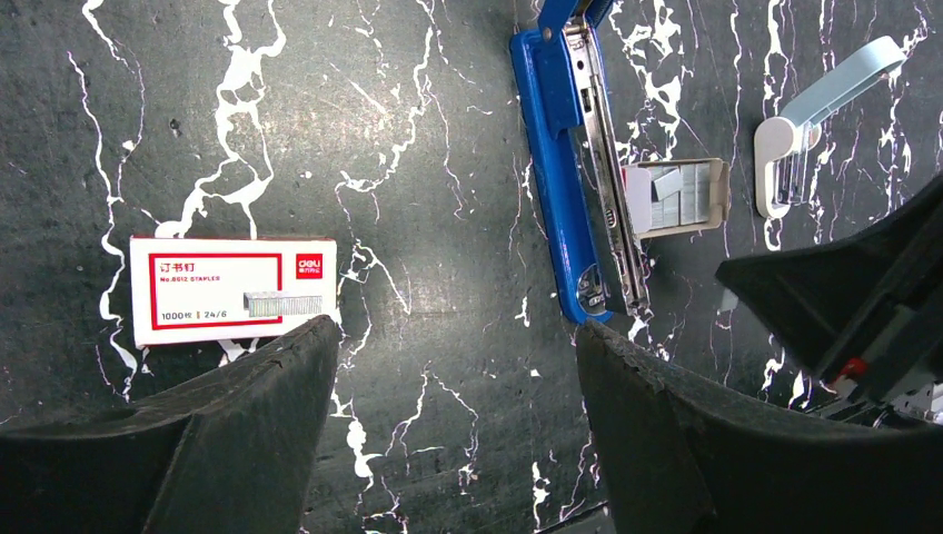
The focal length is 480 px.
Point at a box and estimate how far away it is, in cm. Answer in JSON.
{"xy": [217, 288], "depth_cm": 17.1}
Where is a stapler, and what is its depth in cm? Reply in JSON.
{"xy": [555, 50], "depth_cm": 20.9}
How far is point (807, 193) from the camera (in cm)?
34.2
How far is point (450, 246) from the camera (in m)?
0.23
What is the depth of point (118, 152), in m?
0.17
